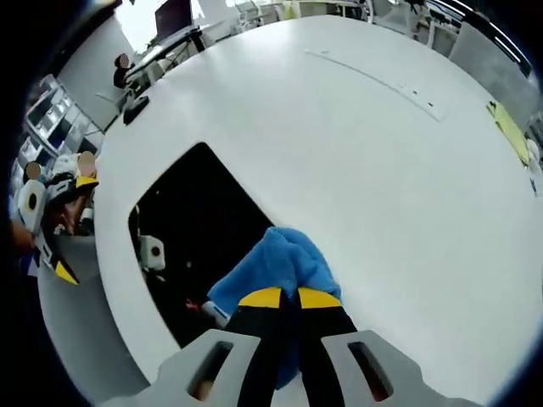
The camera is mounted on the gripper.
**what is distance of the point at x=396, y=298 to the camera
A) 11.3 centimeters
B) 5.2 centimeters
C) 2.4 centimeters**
A) 11.3 centimeters

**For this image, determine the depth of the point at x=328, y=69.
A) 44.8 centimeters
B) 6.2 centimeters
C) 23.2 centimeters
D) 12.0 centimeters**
C) 23.2 centimeters

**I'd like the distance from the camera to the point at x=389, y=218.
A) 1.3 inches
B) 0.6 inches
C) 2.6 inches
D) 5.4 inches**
D) 5.4 inches

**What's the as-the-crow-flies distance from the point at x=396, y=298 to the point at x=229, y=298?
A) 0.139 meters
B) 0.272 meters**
A) 0.139 meters

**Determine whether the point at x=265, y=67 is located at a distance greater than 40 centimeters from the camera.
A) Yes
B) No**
B) No

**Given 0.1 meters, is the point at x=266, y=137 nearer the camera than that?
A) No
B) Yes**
A) No

